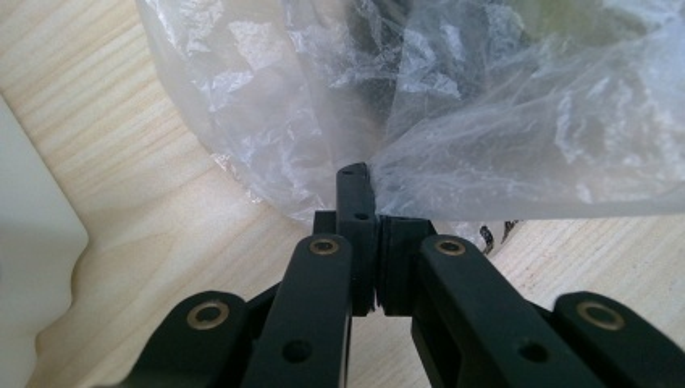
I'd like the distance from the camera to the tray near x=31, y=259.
Approx. 96 mm.

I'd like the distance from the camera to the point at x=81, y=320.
Approx. 116 mm.

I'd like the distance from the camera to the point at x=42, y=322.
Approx. 108 mm.

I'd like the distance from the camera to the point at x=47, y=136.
Approx. 129 mm.

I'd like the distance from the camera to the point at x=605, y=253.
Approx. 127 mm.

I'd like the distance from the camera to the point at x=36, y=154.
Approx. 123 mm.

